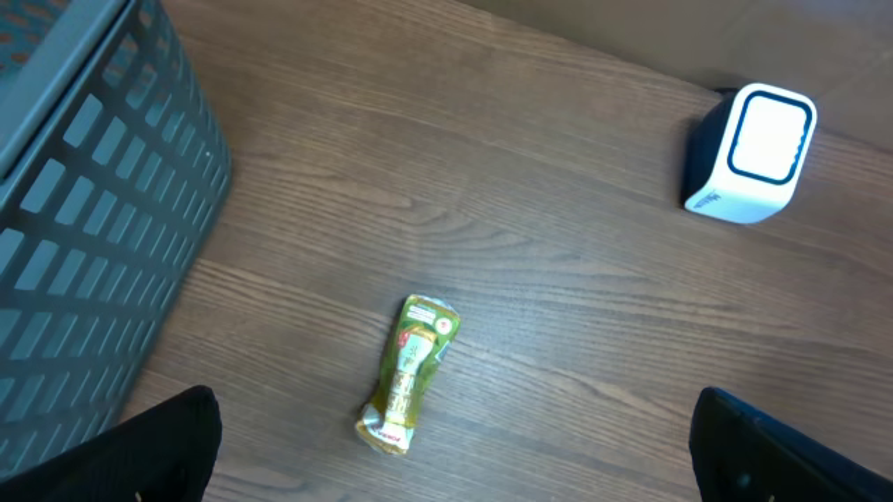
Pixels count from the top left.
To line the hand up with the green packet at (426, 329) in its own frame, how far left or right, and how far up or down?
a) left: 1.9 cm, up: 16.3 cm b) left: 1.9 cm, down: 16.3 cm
b) left: 1.9 cm, down: 16.3 cm
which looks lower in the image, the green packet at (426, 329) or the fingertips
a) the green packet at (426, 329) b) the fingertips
b) the fingertips
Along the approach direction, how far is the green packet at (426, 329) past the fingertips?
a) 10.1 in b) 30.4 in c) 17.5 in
a) 10.1 in
